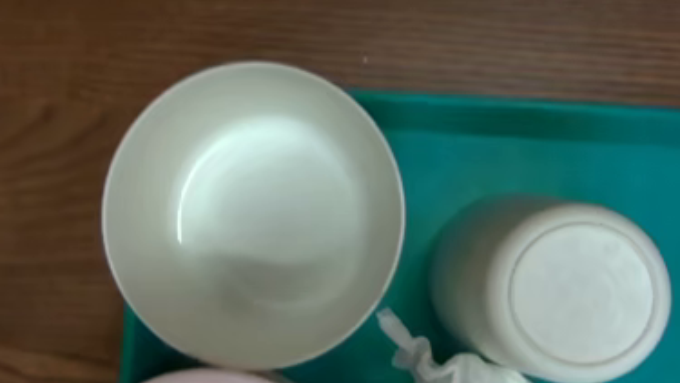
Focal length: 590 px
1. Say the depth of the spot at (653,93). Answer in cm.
27.2 centimetres
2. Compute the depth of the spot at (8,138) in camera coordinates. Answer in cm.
28.5 centimetres
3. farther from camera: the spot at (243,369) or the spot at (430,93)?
the spot at (430,93)
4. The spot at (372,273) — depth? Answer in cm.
24.1 centimetres
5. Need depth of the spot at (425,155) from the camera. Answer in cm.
27.2 centimetres
